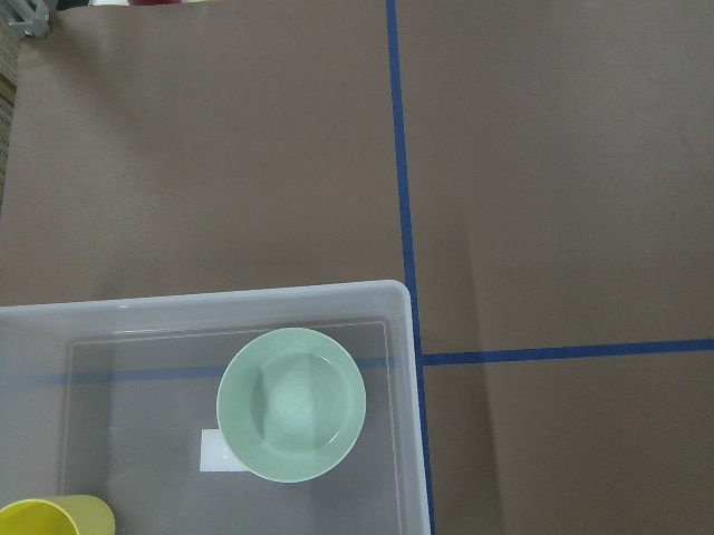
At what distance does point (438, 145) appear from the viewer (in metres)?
0.509

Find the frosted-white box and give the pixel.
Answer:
[414, 425]

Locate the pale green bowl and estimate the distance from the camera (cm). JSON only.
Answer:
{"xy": [291, 404], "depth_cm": 45.4}

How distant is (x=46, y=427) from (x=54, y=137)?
0.930 ft

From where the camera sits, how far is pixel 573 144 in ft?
1.657

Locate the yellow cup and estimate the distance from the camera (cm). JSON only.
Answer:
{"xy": [51, 519], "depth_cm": 40.8}

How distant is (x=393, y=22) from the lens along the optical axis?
54.4cm

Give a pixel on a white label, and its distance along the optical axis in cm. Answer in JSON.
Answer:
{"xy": [224, 450], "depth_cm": 44.8}

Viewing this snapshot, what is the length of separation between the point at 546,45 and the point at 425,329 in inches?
12.63

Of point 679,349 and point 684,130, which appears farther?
point 684,130

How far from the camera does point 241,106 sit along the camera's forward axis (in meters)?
0.525

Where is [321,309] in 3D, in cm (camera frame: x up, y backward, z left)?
(-3.4, -45.0, 3.1)

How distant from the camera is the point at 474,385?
17.90 inches

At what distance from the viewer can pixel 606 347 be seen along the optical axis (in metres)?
0.459

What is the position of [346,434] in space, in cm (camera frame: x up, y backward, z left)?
(-13.8, -43.9, 0.9)

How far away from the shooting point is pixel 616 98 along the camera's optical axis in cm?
51.6

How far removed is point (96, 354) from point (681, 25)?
664mm

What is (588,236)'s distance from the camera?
48.3 centimetres

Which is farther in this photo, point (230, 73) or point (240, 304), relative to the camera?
point (230, 73)

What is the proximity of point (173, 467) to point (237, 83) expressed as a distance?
374mm

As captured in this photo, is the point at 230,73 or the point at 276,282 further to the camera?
the point at 230,73
